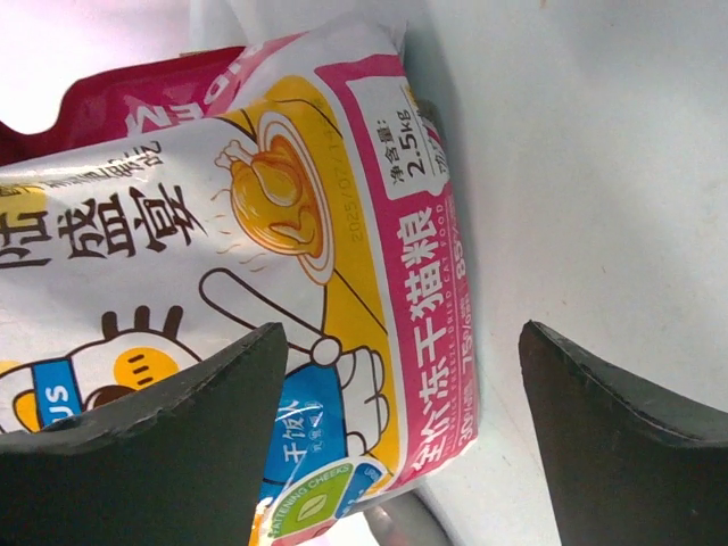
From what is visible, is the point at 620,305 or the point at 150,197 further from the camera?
the point at 620,305

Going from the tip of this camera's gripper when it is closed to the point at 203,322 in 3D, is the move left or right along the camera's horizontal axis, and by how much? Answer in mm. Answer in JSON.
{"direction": "left", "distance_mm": 70}

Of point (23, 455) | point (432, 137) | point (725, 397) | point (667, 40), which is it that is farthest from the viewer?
point (432, 137)

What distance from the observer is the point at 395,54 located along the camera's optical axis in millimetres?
229

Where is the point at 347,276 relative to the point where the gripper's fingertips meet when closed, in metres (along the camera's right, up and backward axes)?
(-0.018, 0.016, -0.053)

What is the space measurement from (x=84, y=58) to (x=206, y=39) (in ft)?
0.498

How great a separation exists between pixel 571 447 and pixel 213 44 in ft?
1.754

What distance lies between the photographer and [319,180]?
194mm

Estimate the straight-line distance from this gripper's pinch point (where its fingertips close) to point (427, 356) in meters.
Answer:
0.086

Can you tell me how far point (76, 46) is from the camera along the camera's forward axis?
552 millimetres

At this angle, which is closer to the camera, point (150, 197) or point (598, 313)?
point (150, 197)

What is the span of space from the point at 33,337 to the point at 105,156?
6.7 cm

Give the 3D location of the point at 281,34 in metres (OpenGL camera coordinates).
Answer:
(-0.063, 0.183, -0.382)

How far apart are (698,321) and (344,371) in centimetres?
13.9

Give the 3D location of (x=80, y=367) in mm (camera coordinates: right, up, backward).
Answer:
(-99, -34, -180)

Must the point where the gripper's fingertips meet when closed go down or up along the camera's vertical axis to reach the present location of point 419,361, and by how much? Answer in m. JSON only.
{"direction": "down", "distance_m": 0.023}

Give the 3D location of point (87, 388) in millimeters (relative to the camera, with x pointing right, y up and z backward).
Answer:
(-98, -41, -181)

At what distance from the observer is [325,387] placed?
0.660 feet

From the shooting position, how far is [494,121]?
22.7cm

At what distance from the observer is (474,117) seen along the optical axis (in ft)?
0.777

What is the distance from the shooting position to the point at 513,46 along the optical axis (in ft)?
0.671

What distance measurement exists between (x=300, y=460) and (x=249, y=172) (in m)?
0.116

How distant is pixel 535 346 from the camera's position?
13.1 centimetres

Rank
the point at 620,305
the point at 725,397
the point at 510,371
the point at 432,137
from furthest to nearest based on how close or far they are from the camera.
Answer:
the point at 510,371 → the point at 432,137 → the point at 620,305 → the point at 725,397

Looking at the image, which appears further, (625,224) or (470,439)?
(470,439)

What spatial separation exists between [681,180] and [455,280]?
0.352 feet

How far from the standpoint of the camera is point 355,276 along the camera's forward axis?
0.668 feet
